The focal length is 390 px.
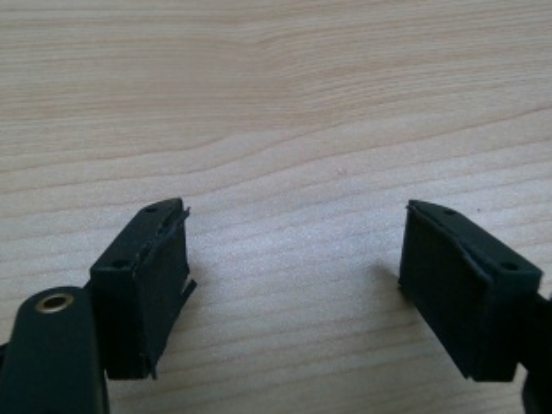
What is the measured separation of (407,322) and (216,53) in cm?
12.1

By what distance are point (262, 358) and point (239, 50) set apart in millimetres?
119

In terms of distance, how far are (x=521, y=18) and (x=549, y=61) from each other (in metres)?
0.03

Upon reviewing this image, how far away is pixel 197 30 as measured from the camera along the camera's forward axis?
16.1 cm

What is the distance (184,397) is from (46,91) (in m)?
0.12

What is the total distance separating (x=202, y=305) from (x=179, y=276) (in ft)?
0.07

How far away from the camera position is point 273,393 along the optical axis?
0.309 feet

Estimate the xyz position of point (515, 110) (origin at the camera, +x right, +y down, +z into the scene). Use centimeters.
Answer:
(8.9, -3.6, 14.7)

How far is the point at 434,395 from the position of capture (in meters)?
0.10

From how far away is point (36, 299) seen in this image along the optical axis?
0.06 m

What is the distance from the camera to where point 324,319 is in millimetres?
104

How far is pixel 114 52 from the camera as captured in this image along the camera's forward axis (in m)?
0.15

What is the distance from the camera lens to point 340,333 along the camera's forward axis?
10.2 cm

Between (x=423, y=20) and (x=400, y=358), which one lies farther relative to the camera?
(x=423, y=20)

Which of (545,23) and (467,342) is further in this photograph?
(545,23)

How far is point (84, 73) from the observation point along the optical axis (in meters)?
0.15

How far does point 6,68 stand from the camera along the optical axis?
0.14 meters

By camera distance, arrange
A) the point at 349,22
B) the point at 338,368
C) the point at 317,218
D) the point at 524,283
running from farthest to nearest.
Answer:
the point at 349,22
the point at 317,218
the point at 338,368
the point at 524,283

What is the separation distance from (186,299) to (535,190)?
0.12m

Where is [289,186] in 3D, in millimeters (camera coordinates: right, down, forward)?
(4, -7, 125)

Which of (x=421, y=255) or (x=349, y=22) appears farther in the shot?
(x=349, y=22)

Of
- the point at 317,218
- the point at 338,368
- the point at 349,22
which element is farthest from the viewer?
the point at 349,22

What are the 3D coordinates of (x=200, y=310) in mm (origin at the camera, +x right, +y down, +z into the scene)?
(-21, 28, 103)
